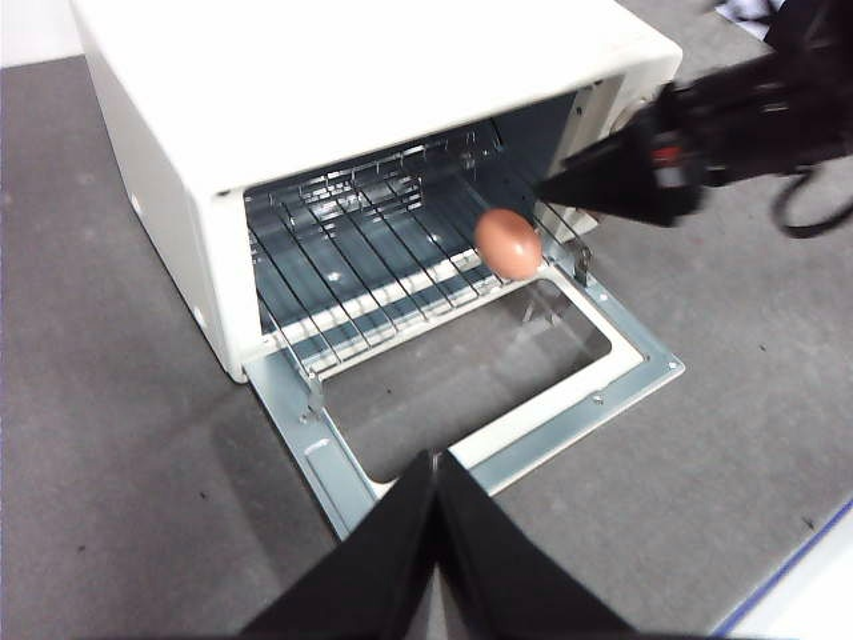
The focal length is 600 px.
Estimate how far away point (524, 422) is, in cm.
41.9
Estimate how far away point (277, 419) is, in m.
0.395
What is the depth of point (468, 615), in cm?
8.4
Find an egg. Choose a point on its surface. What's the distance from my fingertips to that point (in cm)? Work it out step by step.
Where the fingertips would meet: pixel (441, 466), depth ≈ 12.3 cm
Egg: pixel (508, 243), depth ≈ 45.6 cm
Ahead = object depth - fingertip depth = 45.6 - 12.3 = 33.3 cm
Right of the fingertips ≈ 5.3 cm
Down from the fingertips ≈ -8.8 cm
Total distance = √(ahead² + right² + down²) = √(33.3² + 5.3² + (-8.8)²) = 34.8 cm
